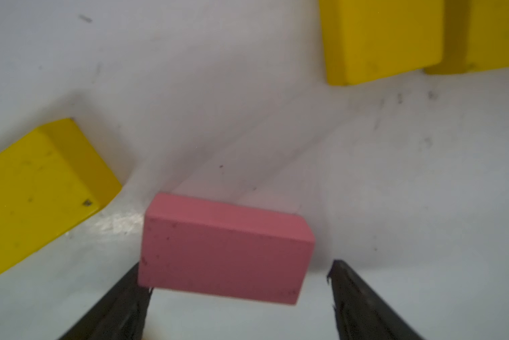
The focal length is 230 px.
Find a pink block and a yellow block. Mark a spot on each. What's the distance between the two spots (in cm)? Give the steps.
Pink block: pixel (218, 249), depth ~ 7.5 cm
Yellow block: pixel (48, 183), depth ~ 7.0 cm
Gap in the image plane ~ 5.7 cm
Depth gap = 7.5 - 7.0 = 0.5 cm
Total distance = sqrt(gap in the image plane**2 + depth gap**2) = sqrt(5.7**2 + 0.5**2) = 5.7 cm
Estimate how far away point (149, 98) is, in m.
0.080
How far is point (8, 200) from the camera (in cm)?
7.1
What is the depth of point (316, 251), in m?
0.101
